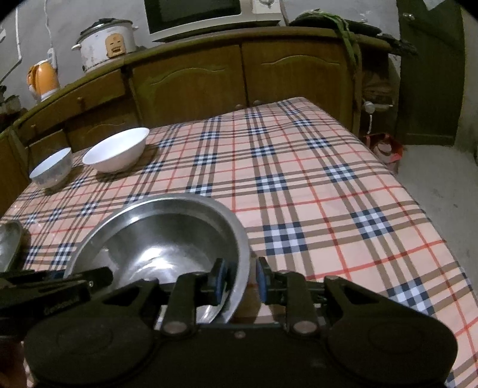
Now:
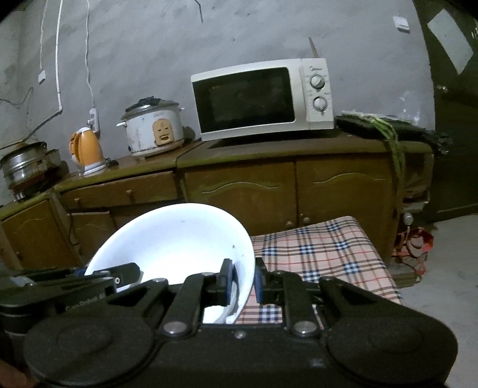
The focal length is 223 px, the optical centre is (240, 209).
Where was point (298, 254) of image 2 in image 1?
[245, 119]
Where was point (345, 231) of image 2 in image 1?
[297, 104]
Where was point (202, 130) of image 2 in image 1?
[151, 32]
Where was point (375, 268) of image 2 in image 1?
[331, 125]
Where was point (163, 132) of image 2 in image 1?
[116, 45]
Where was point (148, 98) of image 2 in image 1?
[102, 19]
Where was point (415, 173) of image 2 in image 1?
[376, 74]
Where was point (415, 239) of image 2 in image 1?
[382, 145]
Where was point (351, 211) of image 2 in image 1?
[305, 94]
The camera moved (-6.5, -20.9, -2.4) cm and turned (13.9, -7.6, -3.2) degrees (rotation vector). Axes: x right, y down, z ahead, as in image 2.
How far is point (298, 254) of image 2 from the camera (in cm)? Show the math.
Match in image 1: (245, 119)
Lens distortion: too large to triangulate
Depth ≈ 57.3 cm
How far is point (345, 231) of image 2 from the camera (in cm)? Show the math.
Match in image 1: (297, 104)
Lens distortion: too large to triangulate
Depth ≈ 61.6 cm
